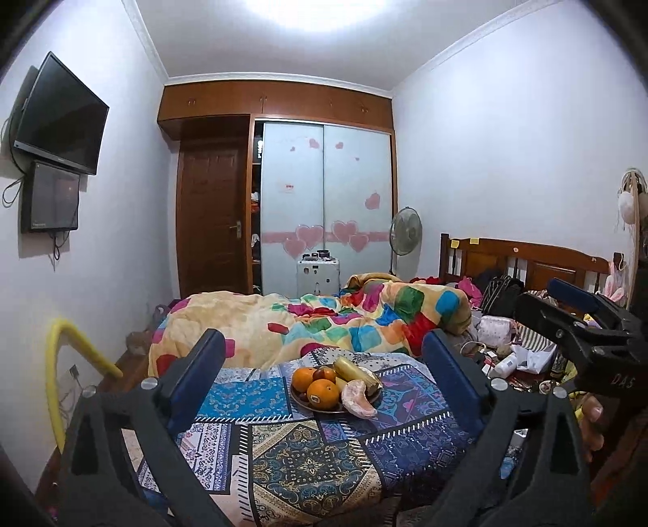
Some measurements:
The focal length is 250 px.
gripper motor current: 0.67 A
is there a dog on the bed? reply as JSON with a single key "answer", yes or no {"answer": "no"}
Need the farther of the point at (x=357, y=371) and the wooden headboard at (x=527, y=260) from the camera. the wooden headboard
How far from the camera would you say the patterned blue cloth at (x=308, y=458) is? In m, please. 0.30 metres
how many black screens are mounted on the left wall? Two screens
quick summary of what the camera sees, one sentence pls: A bedroom with a plate of fruit on a patterned blue cloth on the bed, a sliding-door wardrobe at the back and black gripper parts in the foreground.
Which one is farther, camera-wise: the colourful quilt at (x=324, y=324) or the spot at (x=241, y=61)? the spot at (x=241, y=61)
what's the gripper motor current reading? The gripper motor current is 0.67 A.
